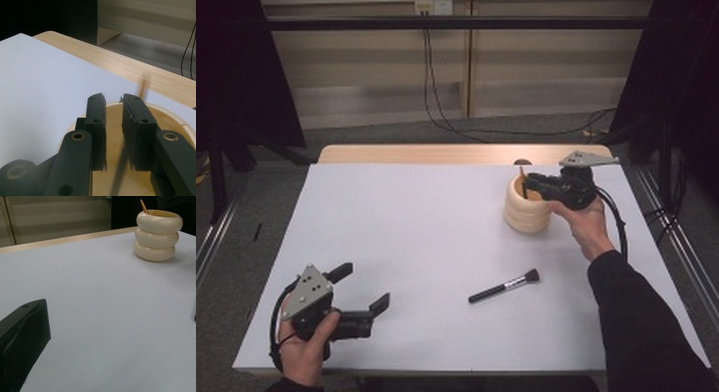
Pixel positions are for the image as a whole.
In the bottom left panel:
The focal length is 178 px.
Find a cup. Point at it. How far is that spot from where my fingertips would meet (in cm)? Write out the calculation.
Where the fingertips would meet: pixel (128, 305), depth ≈ 11.4 cm
Cup: pixel (158, 234), depth ≈ 37.9 cm
Ahead = object depth - fingertip depth = 37.9 - 11.4 = 26.5 cm
Right of the fingertips ≈ 8.7 cm
Down from the fingertips ≈ -13.5 cm
Straight-line distance = √(ahead² + right² + down²) = √(26.5² + 8.7² + (-13.5)²) = 31.0 cm
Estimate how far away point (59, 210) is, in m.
1.50
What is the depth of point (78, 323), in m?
0.24
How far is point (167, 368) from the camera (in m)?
0.19
